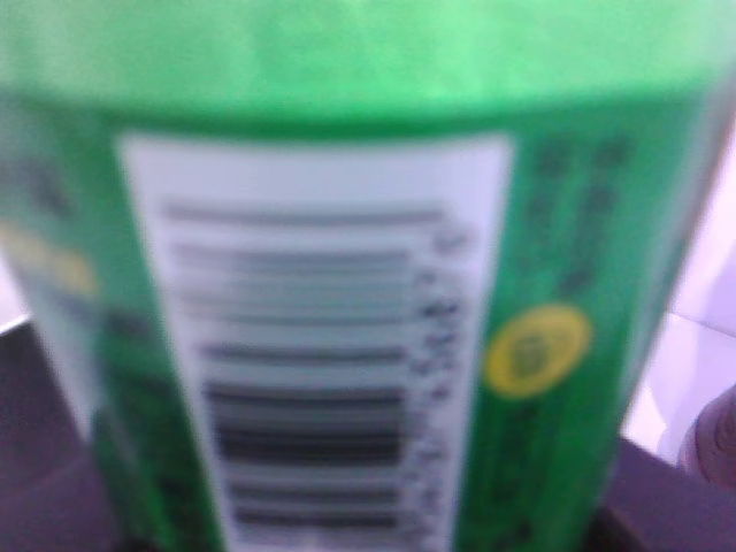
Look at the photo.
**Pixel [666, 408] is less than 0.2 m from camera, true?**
nope

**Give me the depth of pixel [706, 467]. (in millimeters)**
195 mm

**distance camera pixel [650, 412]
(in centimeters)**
24 cm

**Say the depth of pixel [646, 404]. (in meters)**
0.24 m

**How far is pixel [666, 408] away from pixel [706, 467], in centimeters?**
5 cm

